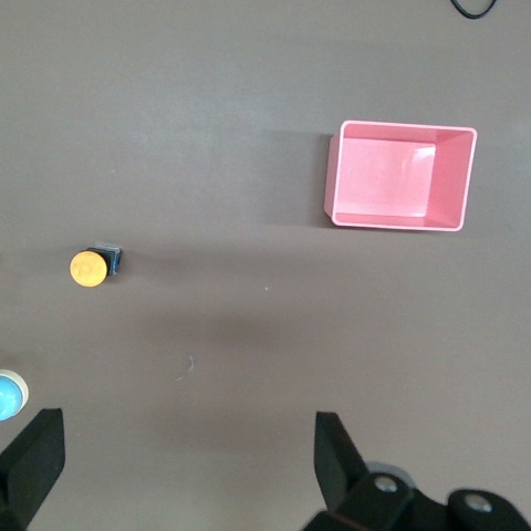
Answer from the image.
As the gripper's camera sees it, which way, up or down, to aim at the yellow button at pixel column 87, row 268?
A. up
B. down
A. up

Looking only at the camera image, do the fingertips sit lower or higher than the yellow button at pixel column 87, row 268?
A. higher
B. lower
B. lower

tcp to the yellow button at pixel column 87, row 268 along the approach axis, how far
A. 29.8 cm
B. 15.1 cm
A. 29.8 cm

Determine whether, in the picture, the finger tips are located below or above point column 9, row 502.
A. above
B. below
A. above

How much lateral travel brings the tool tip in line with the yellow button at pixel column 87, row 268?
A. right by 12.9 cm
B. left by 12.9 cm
B. left by 12.9 cm

